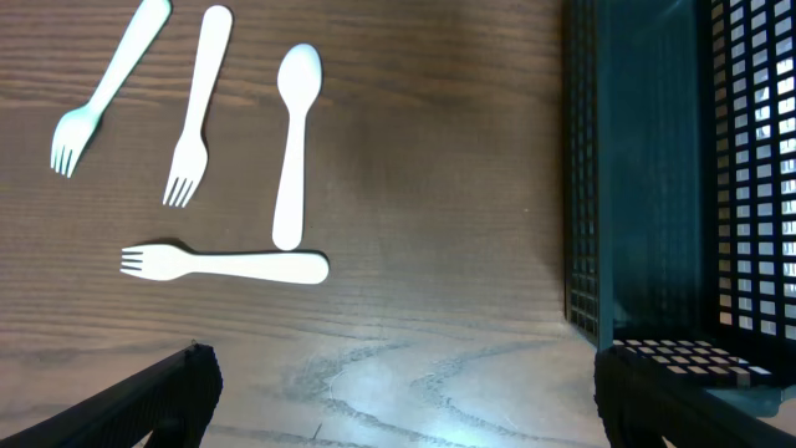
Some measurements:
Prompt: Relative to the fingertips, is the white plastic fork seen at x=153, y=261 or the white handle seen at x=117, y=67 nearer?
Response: The white plastic fork.

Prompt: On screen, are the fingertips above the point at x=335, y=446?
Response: Yes.

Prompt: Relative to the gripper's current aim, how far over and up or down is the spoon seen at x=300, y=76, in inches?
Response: Left 3.0 in / up 1.5 in.

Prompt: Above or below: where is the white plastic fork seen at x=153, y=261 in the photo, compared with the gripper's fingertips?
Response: Above.

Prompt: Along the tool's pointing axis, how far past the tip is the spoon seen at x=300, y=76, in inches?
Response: ~10.2 in.

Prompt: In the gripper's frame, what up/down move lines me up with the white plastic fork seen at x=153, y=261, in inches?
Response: Down 3.5 in.

